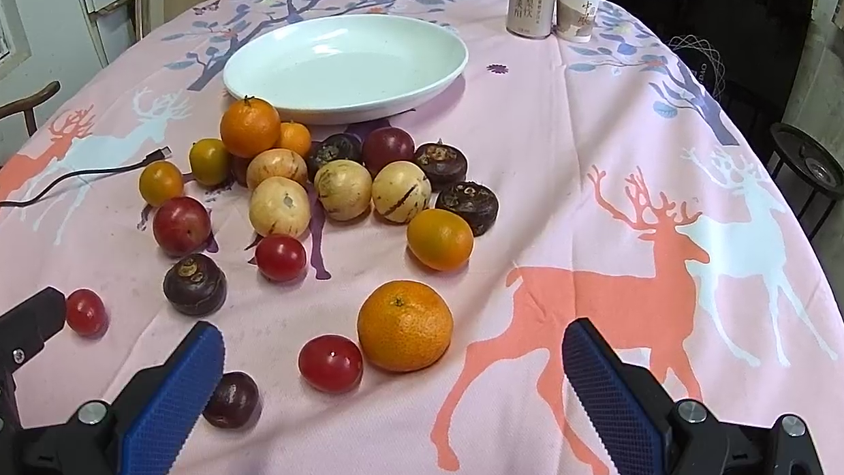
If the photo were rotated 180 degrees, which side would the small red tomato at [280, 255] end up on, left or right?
right
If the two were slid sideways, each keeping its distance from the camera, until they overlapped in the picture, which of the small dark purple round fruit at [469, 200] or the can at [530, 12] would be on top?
the small dark purple round fruit
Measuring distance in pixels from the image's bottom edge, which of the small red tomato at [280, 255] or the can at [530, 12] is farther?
the can
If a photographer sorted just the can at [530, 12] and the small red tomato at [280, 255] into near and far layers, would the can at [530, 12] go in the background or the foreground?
the background
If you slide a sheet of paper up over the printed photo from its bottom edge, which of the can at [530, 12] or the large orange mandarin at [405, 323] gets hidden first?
the large orange mandarin
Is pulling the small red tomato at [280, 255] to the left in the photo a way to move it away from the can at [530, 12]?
yes
